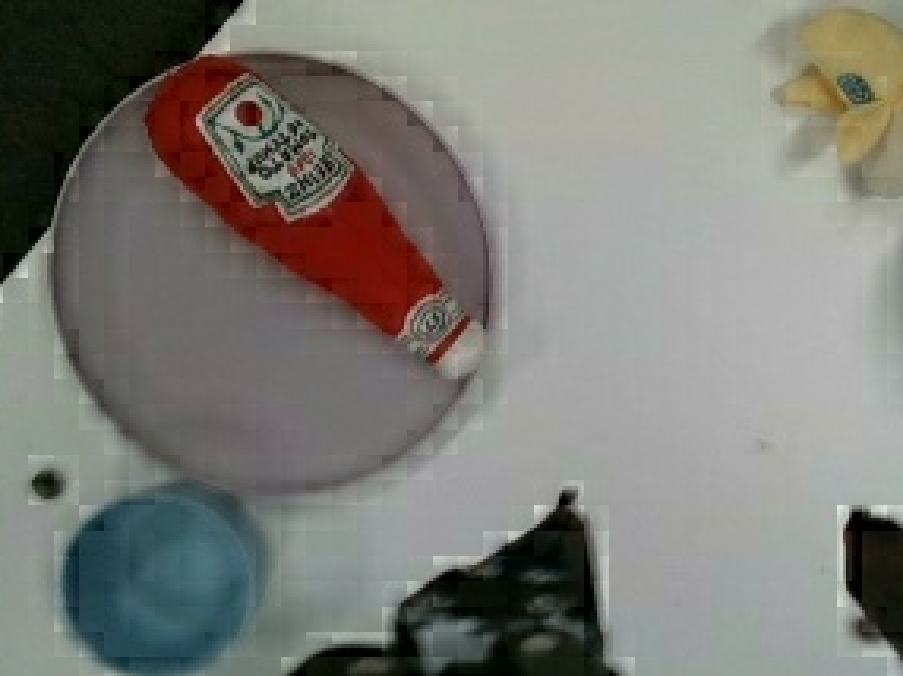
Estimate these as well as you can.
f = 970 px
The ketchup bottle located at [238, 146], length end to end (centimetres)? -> 22.8 cm
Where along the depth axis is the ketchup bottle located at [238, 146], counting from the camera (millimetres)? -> 525 mm
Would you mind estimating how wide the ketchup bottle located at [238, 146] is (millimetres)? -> 66 mm
